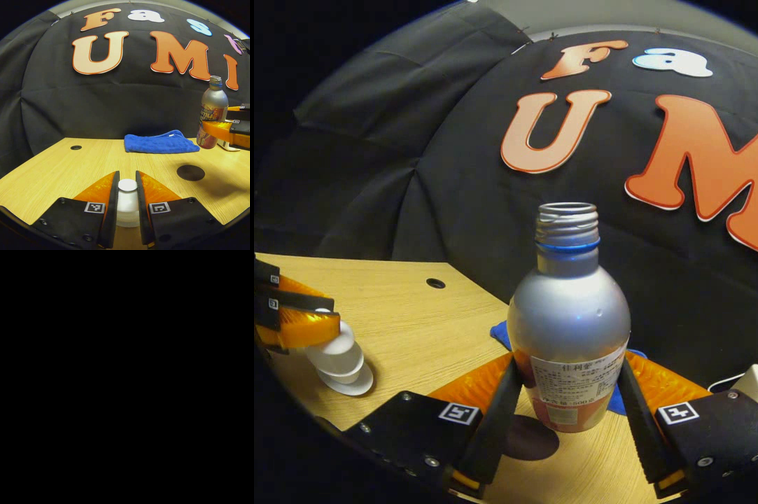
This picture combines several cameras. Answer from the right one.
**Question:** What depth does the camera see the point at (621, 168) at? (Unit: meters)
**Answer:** It's 0.375 m away.

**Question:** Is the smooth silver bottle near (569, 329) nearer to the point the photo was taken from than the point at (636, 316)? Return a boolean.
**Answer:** true

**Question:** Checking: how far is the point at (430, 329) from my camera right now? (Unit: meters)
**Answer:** Close to 0.406 m.

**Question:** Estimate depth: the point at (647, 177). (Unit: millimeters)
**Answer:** Maybe 337 mm.

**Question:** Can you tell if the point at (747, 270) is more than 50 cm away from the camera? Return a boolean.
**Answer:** false

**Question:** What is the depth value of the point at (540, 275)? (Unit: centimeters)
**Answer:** Around 9.4 cm.

